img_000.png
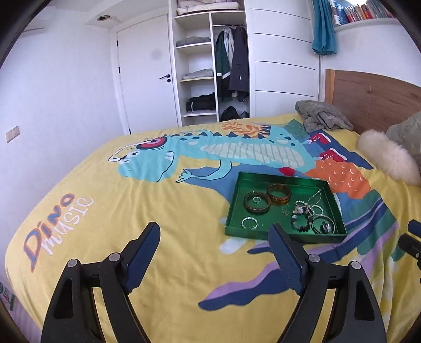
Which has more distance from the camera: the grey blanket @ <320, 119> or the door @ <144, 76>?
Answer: The door
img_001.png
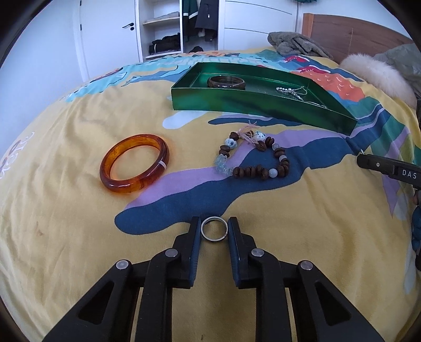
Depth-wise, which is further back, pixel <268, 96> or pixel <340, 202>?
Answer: Pixel <268, 96>
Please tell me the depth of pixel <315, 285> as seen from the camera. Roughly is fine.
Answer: 0.05 m
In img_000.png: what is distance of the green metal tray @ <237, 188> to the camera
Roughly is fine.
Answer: 0.47 m
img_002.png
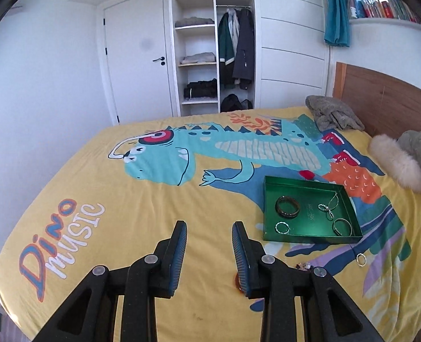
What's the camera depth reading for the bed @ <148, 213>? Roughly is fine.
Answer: 0.47 m
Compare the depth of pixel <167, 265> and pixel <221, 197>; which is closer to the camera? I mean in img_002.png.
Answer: Pixel <167, 265>
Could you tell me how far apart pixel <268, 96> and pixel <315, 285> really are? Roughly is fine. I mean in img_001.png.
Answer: 0.21 m
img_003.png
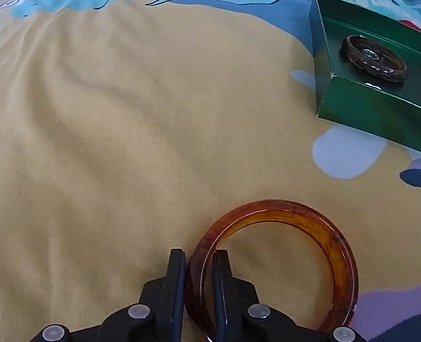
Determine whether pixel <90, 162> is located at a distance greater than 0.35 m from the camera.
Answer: No
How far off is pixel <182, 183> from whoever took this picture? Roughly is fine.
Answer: 0.14 m
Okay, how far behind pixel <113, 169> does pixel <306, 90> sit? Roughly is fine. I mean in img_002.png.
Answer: 0.69 m
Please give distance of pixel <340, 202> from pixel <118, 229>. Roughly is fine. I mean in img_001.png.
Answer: 0.20 m
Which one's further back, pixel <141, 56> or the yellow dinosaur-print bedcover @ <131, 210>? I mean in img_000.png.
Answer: Pixel <141, 56>
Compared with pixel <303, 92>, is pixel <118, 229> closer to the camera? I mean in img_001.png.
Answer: Yes
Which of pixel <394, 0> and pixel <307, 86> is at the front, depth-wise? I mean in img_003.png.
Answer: Pixel <307, 86>
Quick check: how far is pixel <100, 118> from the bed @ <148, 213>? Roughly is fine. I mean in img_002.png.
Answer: 2.14 m
